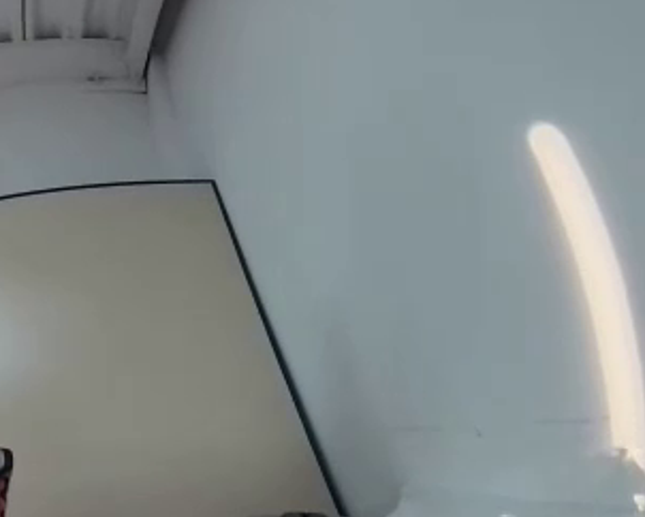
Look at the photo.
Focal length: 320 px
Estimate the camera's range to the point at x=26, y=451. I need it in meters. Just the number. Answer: 0.426
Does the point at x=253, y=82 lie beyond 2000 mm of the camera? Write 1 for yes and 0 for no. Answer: 0
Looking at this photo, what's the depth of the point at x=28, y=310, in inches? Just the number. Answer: 23.4
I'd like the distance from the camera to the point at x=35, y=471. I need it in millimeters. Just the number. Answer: 412
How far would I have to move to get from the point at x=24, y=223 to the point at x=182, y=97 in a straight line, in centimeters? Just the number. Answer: 88.9
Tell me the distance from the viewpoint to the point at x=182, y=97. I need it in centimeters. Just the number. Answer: 135.5
